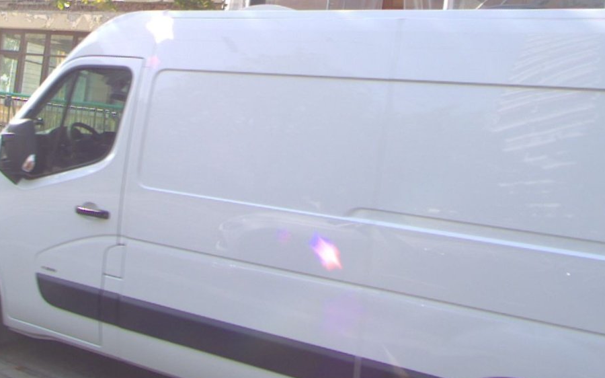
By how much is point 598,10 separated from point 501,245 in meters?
1.10

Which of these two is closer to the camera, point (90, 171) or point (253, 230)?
point (253, 230)

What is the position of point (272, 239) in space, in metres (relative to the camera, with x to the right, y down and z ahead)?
(-0.17, 0.26, 3.55)

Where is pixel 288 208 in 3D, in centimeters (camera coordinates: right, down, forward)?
(-8, 10, 354)

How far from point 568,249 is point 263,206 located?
1.44 meters

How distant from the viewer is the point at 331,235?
3427 mm

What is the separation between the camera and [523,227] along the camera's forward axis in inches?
124

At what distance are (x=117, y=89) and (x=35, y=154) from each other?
773 mm

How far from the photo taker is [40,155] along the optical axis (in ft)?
13.9

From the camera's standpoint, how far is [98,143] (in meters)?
4.03

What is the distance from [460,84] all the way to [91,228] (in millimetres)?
2282

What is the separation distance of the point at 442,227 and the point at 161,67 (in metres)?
1.84

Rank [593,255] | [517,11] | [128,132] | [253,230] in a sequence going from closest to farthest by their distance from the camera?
1. [593,255]
2. [517,11]
3. [253,230]
4. [128,132]

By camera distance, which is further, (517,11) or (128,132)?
(128,132)

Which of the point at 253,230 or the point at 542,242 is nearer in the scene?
the point at 542,242

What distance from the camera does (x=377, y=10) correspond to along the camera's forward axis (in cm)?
348

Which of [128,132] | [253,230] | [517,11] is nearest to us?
[517,11]

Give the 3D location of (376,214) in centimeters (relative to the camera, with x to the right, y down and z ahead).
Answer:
(36, 12, 339)

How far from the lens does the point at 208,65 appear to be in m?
3.79

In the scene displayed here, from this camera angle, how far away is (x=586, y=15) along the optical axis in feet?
10.3

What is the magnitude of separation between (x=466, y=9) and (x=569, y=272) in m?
1.26

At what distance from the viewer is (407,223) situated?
332 centimetres

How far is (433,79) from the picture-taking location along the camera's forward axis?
332 centimetres
